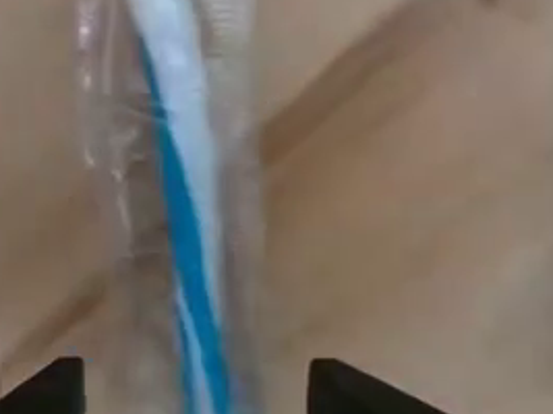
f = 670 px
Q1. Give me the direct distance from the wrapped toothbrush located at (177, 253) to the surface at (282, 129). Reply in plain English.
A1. The distance is about 1.0 inches.

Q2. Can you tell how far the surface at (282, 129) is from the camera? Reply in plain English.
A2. Looks like 4.4 inches.

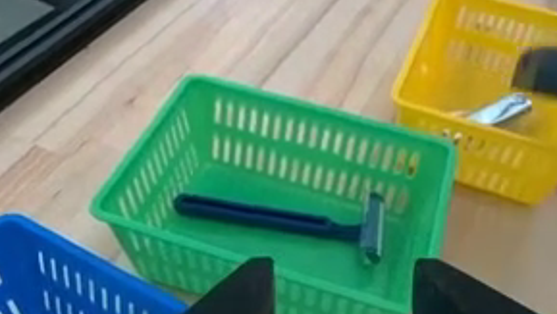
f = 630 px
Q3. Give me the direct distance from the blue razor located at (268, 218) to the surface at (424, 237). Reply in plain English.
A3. The distance is about 3.5 inches.

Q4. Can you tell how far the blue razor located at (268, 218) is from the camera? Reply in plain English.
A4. Looks like 13.3 inches.

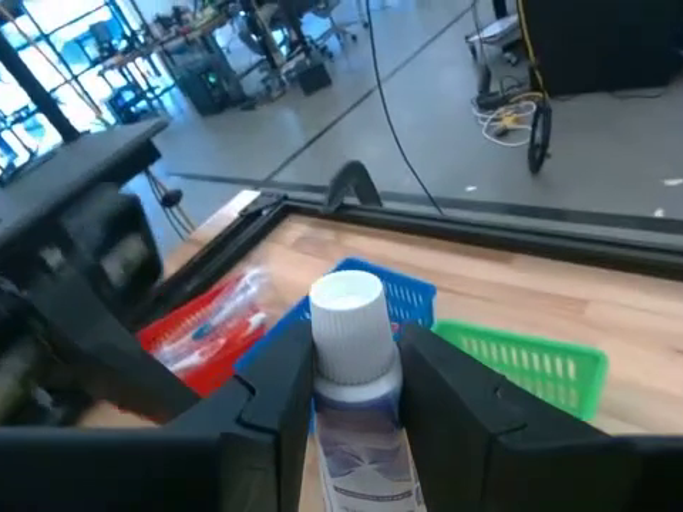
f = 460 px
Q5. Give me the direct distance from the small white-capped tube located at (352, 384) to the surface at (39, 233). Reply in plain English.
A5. The distance is about 32.6 inches.

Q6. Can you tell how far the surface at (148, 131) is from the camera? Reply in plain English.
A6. Looks like 35.6 inches.

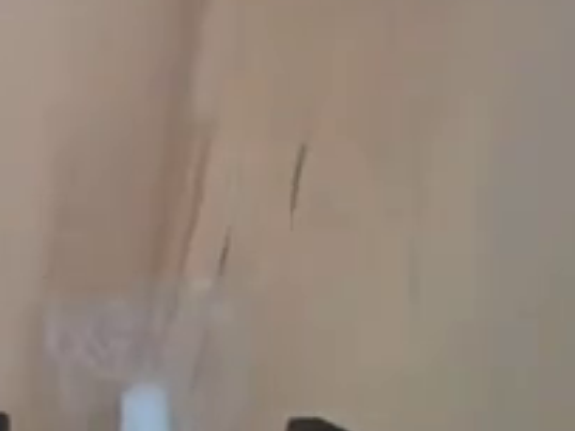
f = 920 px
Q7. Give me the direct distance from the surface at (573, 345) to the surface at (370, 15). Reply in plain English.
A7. The distance is about 2.7 inches.

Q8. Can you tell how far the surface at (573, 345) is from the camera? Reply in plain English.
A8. Looks like 6.5 inches.

